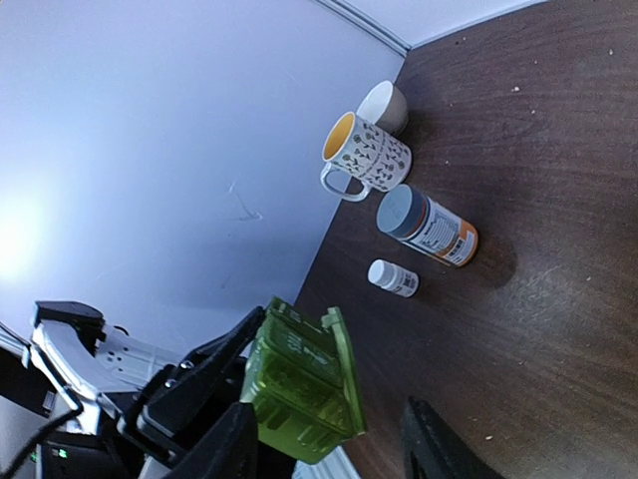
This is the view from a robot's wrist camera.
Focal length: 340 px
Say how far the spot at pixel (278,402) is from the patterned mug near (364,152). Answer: 42.6 centimetres
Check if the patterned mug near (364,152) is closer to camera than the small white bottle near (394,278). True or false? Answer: false
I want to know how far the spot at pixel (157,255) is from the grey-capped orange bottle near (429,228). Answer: 55.4 centimetres
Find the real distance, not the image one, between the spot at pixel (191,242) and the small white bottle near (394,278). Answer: 44.7 centimetres
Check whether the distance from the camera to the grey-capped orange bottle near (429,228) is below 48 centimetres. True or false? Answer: true
